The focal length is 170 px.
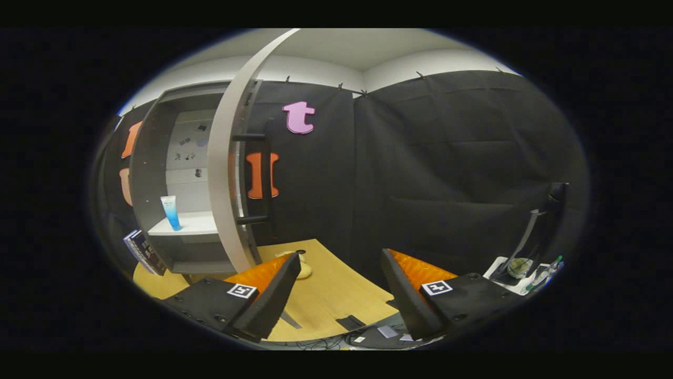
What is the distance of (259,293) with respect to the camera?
0.248 feet

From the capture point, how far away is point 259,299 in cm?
6.9

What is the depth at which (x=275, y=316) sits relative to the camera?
71 millimetres

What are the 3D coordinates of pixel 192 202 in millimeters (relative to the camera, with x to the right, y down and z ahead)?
(-663, 33, 560)

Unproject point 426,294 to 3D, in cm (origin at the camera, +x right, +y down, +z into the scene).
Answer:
(4.5, 5.9, 6.8)

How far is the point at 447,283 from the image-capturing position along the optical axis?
70 mm

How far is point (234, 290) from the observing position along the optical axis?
67mm

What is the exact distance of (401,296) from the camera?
86 millimetres

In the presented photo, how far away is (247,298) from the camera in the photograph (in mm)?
63

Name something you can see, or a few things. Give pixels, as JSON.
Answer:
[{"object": "black bar handle", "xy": [267, 181]}, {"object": "wooden table", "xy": [320, 294]}, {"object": "white shelf", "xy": [194, 223]}, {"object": "dark book", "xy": [145, 252]}, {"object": "grey cabinet", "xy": [152, 173]}]

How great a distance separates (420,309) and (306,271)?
2.163ft

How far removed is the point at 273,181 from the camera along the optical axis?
3.024 ft
